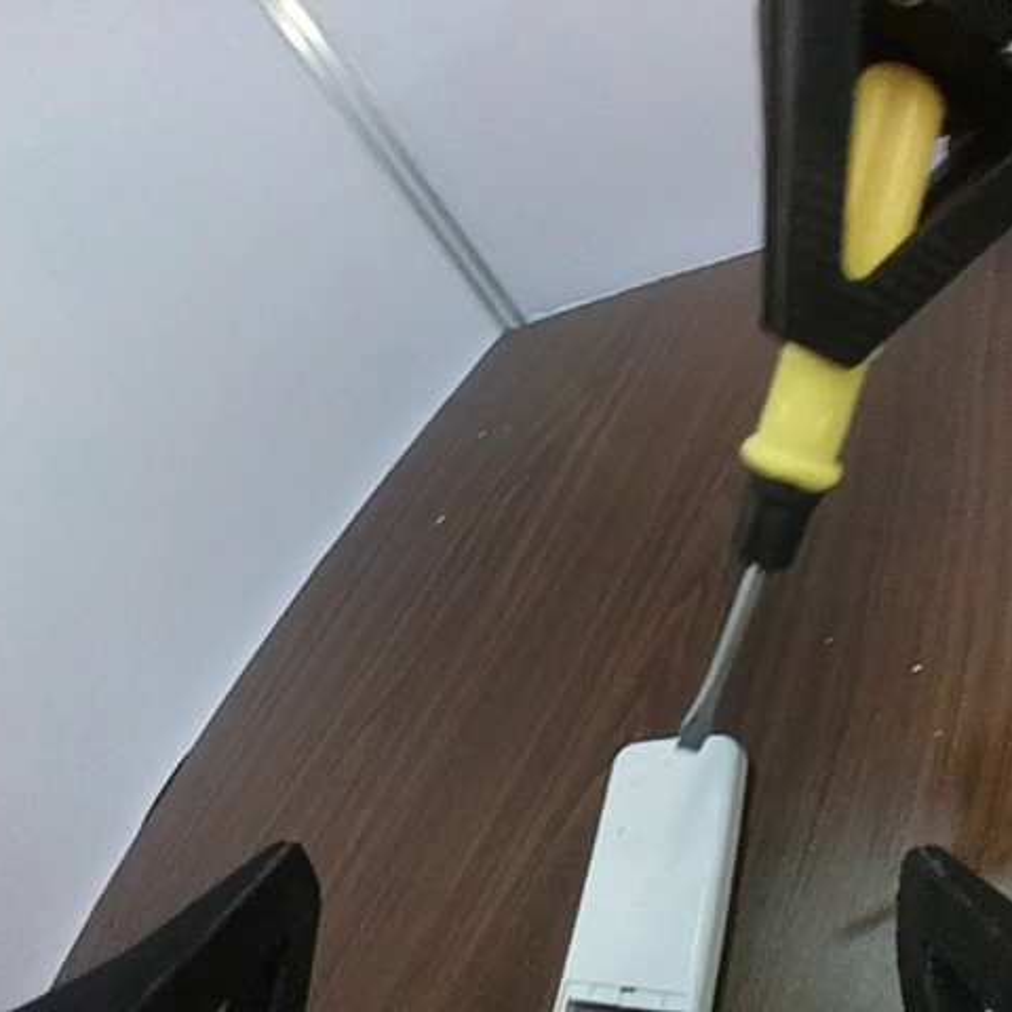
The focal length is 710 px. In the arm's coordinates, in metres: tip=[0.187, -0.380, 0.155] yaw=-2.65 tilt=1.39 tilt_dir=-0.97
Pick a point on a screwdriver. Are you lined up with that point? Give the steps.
Screwdriver: pixel (793, 452)
Going straight down, the gripper lands: below the picture
Error right in the picture ≈ 0.047 m
Error up in the picture ≈ 0.064 m
Picture right, in the arm's axes = (cos(yaw), sin(yaw)) = (cos(-2.65), sin(-2.65)) = (-0.882, -0.472)
Picture up, in the arm's axes = (-sin(yaw), cos(yaw)) = (0.472, -0.882)
Move = error right · picture right + error up · picture up = 0.047 · (-0.882, -0.472) + 0.064 · (0.472, -0.882) = (-0.011, -0.079) m
Target = tip + move = (0.187, -0.380) + (-0.011, -0.079) = (0.176, -0.459) m
Distance to move = √((-0.011)² + (-0.079)²) = 0.080 m
Lined up (within 0.02 m)? 0.080 ≥ 0.02, so no
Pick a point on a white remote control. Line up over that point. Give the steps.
White remote control: pixel (648, 939)
Going straight down, the gripper lands: below the picture
Error right in the picture ≈ -0.057 m
Error up in the picture ≈ 0.044 m
Picture right, in the arm's axes = (cos(yaw), sin(yaw)) = (cos(-2.65), sin(-2.65)) = (-0.882, -0.472)
Picture up, in the arm's axes = (-sin(yaw), cos(yaw)) = (0.472, -0.882)
Move = error right · picture right + error up · picture up = -0.057 · (-0.882, -0.472) + 0.044 · (0.472, -0.882) = (0.071, -0.012) m
Target = tip + move = (0.187, -0.380) + (0.071, -0.012) = (0.258, -0.392) m
Distance to move = √(0.071² + (-0.012)²) = 0.072 m
Lined up to begin with (within 0.02 m)? 0.072 ≥ 0.02, so no
